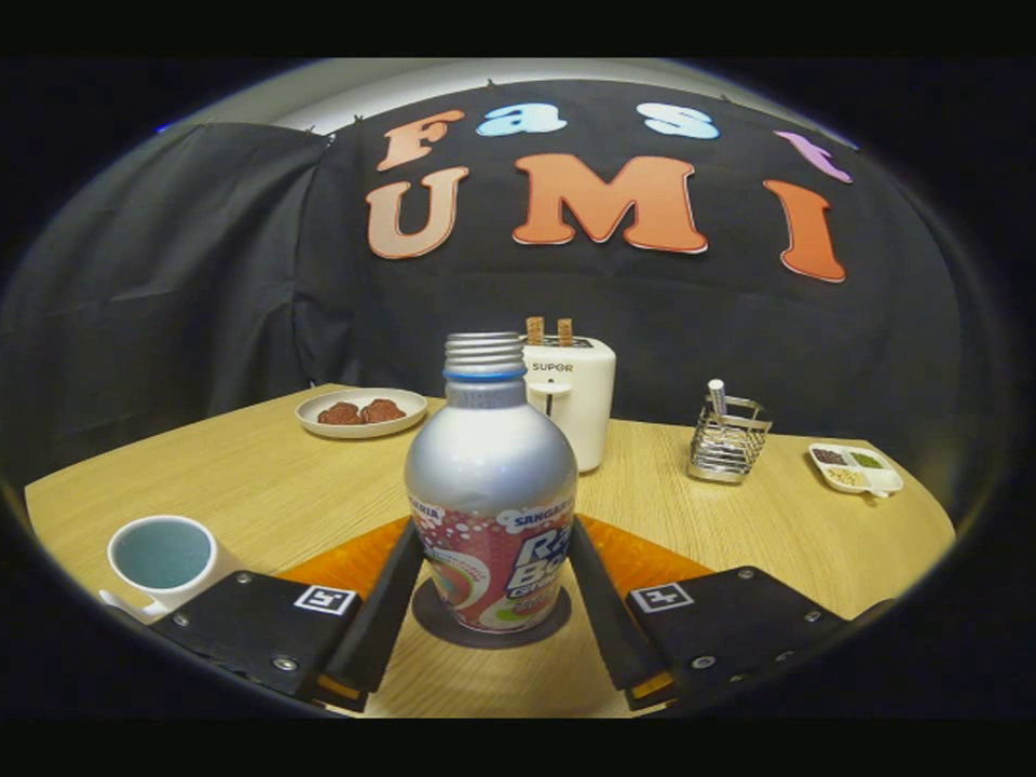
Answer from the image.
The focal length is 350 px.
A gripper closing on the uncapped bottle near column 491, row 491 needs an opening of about 6 centimetres.
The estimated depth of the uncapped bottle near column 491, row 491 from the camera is 10 centimetres.
